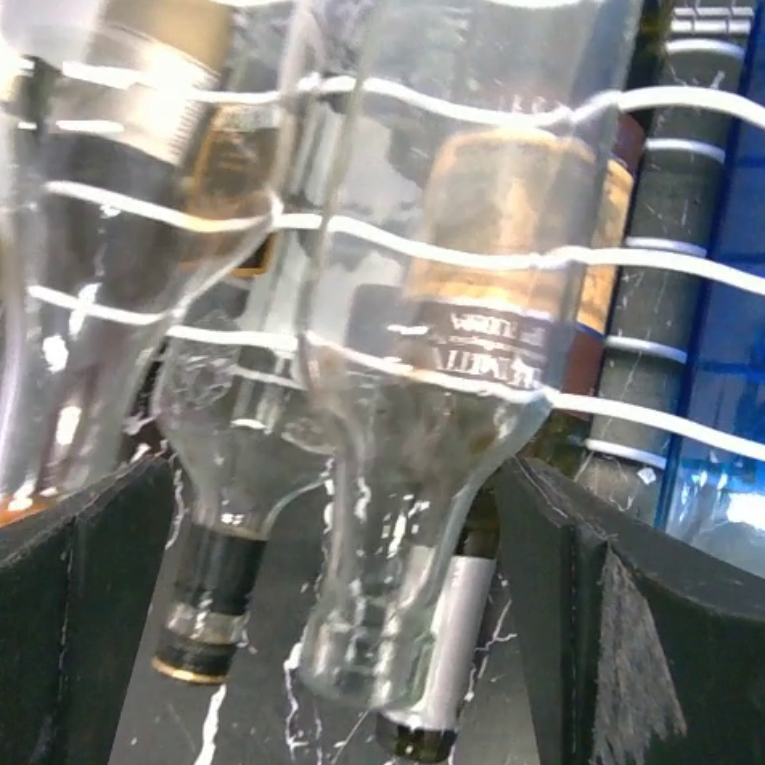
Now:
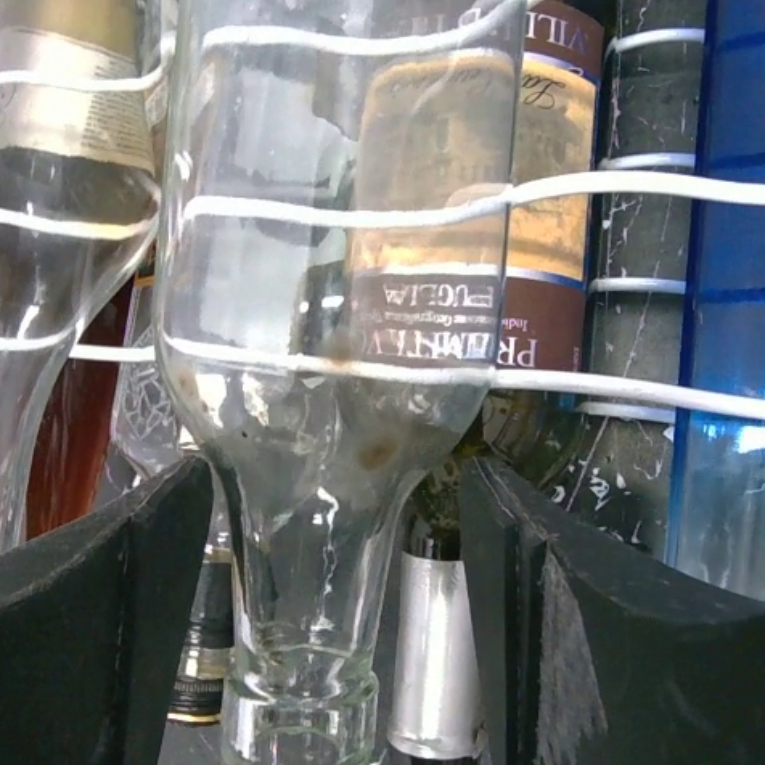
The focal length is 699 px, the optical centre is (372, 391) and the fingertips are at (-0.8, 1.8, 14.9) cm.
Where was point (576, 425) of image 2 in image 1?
[578, 456]
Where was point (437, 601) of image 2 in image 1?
[444, 593]
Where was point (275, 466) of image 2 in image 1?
[379, 448]
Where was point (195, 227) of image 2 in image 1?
[332, 241]
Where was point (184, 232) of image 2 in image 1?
[324, 243]
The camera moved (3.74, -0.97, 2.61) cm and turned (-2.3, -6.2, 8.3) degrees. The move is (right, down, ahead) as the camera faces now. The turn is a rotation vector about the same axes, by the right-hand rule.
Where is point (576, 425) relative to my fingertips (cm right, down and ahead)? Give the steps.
Match in image 1: (578, 456)
Lens distortion: small
Without the rotation = (578, 456) rotated by (2.3, 6.2, -8.3) degrees = (668, 393)
Disparity in x = 668 - 576 = 92 px
Pixels from centre = 668 - 372 = 296 px
Depth = (focal length × move right - pixels from centre × move ahead) / disparity = (699 × 3.74 - 296 × 2.61) / 92 = (2614.26 - 772.56) / 92 = 1841.7 / 92 = 20.0 cm
Right of the camera = (x - centre x) × depth / focal length = (576 - 372) × 20.0 / 699 = 5.8 cm
Down from the camera = (y - centre y) × depth / focal length = (425 - 391) × 20.0 / 699 = 1.0 cm
From the fingertips = (right, down, depth) - fingertips = (5.8, 1.0, 20.0) - (-0.8, 1.8, 14.9) = (6.6, -0.8, 5.1) cm
Between the fingers? no
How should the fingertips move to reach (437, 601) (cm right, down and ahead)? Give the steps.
Match in image 1: (444, 593)
Lens distortion: small
Without the rotation = (444, 593) rotated by (2.3, 6.2, -8.3) degrees = (547, 549)
Disparity in x = 547 - 437 = 110 px
Pixels from centre = 547 - 372 = 175 px
Depth = (focal length × move right - pixels from centre × move ahead) / disparity = (699 × 3.74 - 175 × 2.61) / 110 = (2614.26 - 456.75) / 110 = 2157.51 / 110 = 19.6 cm
Right of the camera = (x - centre x) × depth / focal length = (437 - 372) × 19.6 / 699 = 1.8 cm
Down from the camera = (y - centre y) × depth / focal length = (601 - 391) × 19.6 / 699 = 5.9 cm
From the fingertips = (right, down, depth) - fingertips = (1.8, 5.9, 19.6) - (-0.8, 1.8, 14.9) = (2.6, 4.1, 4.7) cm
Between the fingers? no
